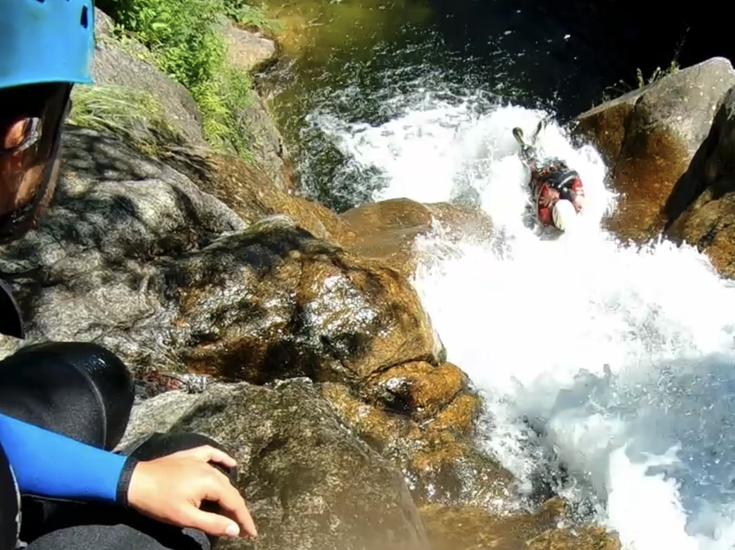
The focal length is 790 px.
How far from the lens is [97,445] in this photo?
81.1 inches

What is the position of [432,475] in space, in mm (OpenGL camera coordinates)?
(351, -1093, -4349)

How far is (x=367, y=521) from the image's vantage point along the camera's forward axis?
2534 mm

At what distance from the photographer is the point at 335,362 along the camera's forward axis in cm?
432

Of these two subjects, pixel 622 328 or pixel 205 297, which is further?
pixel 622 328

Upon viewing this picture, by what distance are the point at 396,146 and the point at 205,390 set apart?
6935mm

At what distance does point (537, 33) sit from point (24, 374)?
11613 millimetres

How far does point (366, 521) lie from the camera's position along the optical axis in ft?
8.31

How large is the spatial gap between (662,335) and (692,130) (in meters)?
2.84

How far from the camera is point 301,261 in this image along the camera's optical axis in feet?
14.4

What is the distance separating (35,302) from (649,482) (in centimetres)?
372

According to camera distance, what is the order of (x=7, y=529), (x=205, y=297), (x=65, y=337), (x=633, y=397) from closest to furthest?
(x=7, y=529) → (x=65, y=337) → (x=205, y=297) → (x=633, y=397)

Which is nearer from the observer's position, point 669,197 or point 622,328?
point 622,328

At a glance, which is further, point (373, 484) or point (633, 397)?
point (633, 397)

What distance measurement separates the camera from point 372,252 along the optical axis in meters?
6.48

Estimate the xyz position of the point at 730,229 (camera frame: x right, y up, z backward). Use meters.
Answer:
(3.02, 0.38, -6.68)

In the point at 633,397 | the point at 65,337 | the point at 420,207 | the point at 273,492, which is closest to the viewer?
the point at 273,492

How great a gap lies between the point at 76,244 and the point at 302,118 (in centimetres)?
652

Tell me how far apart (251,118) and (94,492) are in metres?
6.66

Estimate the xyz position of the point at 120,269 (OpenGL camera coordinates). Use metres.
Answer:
(-1.26, 0.03, -3.98)

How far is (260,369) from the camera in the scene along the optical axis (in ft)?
13.8

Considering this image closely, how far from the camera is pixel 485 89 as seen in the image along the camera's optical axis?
1097 cm

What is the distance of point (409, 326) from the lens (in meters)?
4.52
